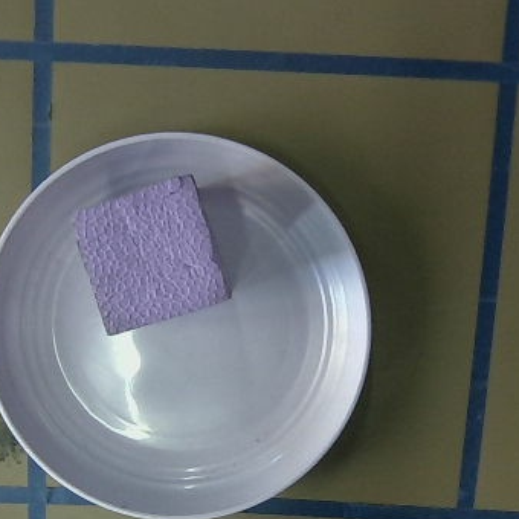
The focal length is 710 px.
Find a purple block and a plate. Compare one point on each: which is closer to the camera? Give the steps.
Purple block: at (145, 240), depth: about 33.4 cm
Plate: at (185, 417), depth: about 38.8 cm
Depths: 33.4 < 38.8
Closer: purple block
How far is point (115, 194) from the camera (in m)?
0.361
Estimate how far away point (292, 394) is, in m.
0.383
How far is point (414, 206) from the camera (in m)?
0.372
